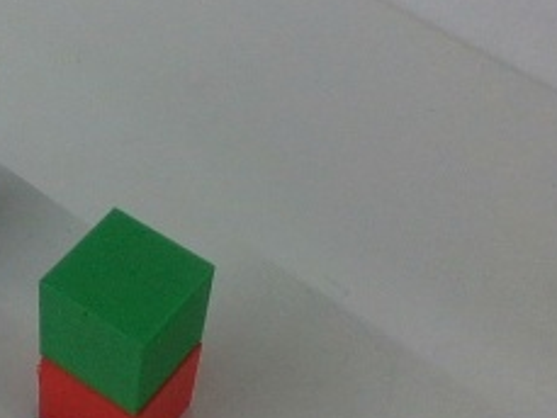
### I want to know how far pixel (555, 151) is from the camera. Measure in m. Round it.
approx. 0.67 m

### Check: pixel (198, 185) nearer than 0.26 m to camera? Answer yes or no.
no

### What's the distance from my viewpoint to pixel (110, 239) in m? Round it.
approx. 0.42 m

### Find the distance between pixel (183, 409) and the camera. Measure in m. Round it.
approx. 0.49 m

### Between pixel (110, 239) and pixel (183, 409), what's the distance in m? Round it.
approx. 0.11 m

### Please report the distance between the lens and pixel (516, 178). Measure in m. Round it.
approx. 0.65 m

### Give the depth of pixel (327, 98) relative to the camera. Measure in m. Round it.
approx. 0.67 m

